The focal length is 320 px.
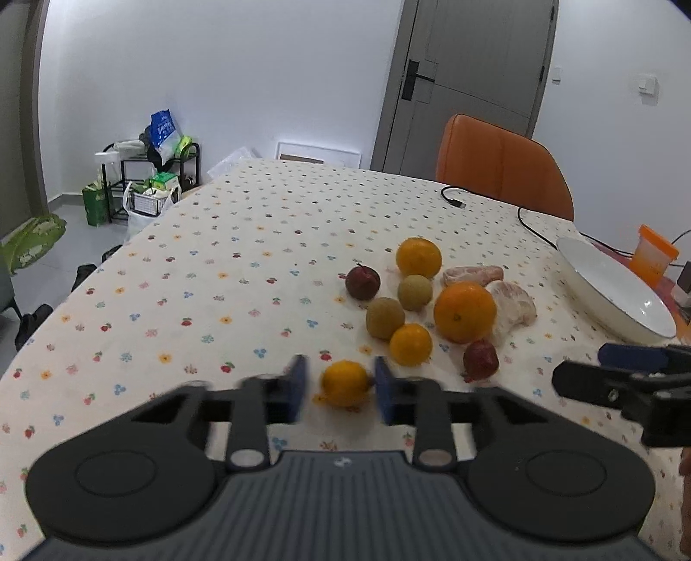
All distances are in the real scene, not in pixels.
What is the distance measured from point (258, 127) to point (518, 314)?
1.729m

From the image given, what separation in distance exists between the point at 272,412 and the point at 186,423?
3.3 centimetres

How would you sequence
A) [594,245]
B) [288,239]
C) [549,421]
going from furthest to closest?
[594,245], [288,239], [549,421]

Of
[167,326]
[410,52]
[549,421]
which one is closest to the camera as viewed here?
[549,421]

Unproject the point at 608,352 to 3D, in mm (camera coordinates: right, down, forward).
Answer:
(201, 48, 180)

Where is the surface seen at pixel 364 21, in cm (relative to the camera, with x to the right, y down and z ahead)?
(10.7, -137.6, 122.8)

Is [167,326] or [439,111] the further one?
[439,111]

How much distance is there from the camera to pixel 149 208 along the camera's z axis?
1.389m

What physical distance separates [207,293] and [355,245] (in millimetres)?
150

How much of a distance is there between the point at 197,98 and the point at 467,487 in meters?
1.991

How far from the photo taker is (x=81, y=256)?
4.544 feet

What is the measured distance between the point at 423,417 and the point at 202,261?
0.720ft

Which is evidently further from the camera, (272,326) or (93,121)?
(93,121)

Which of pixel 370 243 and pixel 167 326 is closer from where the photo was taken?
pixel 167 326

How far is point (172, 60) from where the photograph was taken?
4.293 ft

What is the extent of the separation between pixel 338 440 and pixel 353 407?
22mm

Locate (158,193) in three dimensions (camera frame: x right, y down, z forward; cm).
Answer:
(-92.3, -47.6, 137.0)

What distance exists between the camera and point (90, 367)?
139mm

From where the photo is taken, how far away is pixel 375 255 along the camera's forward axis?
0.975 ft

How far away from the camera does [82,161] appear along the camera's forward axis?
1611mm

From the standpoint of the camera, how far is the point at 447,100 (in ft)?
4.742

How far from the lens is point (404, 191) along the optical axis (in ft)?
1.608

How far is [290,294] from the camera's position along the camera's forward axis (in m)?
0.229
